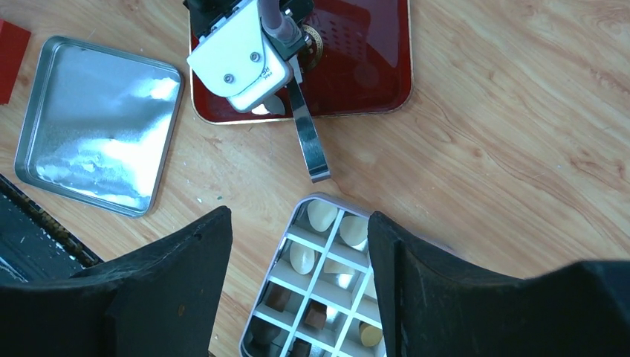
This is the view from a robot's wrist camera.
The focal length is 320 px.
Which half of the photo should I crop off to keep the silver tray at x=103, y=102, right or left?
right
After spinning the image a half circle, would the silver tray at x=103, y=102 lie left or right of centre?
right
